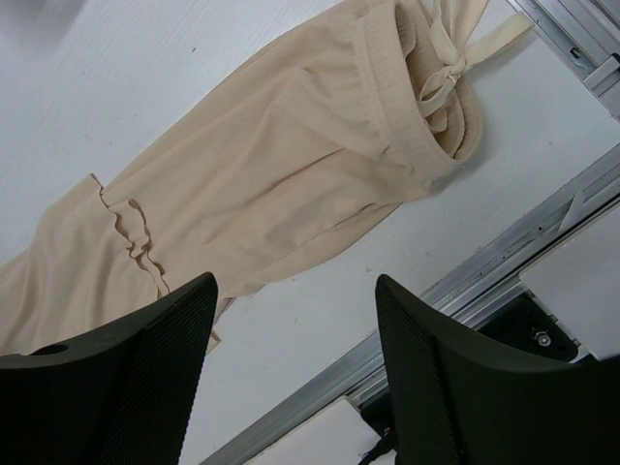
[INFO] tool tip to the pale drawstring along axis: 9in
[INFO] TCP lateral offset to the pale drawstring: right: 5in
